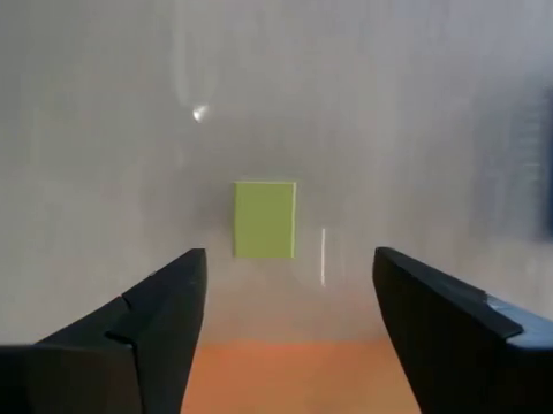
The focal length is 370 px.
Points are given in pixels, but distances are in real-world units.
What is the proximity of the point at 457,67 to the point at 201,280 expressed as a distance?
0.569ft

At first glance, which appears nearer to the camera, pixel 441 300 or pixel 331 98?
pixel 441 300

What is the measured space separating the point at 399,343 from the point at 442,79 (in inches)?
5.94

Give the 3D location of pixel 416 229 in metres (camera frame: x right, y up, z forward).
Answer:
(0.075, -0.012, 0.204)

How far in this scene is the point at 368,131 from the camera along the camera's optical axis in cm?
19.3

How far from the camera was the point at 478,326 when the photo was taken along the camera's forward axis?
6.5 centimetres

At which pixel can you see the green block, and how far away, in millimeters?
(265,219), 182 millimeters

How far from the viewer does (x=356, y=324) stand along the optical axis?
210 millimetres

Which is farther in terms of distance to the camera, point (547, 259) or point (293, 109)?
point (547, 259)

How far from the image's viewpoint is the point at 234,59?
0.181 metres

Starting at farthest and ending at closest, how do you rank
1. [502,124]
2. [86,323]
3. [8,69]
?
[502,124] → [8,69] → [86,323]

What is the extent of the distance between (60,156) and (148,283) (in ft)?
0.436

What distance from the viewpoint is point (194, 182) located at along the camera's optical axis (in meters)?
0.188

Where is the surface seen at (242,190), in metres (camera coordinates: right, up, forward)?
(-0.017, 0.008, 0.181)

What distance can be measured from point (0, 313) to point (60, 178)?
79 mm

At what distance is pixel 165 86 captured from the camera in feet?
0.590

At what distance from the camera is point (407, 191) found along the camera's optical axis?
20.0cm

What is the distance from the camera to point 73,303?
0.628ft
